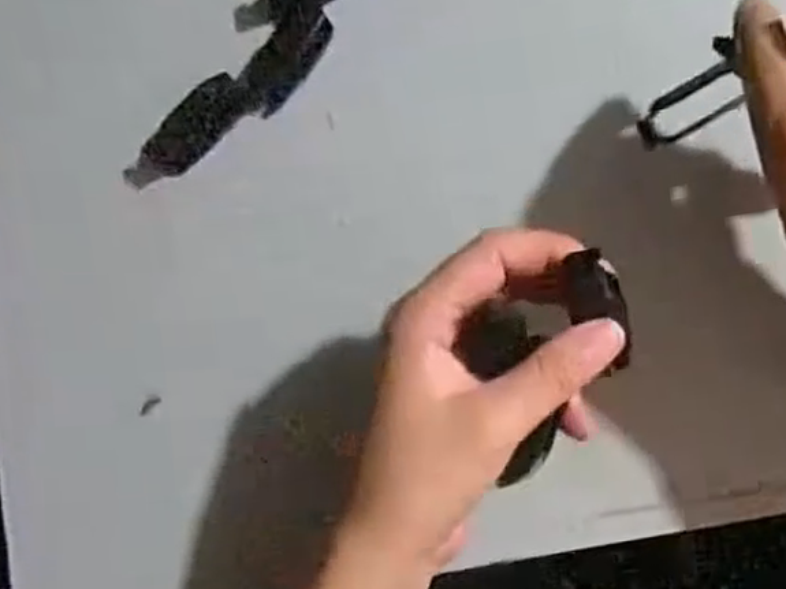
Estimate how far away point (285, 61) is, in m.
0.398
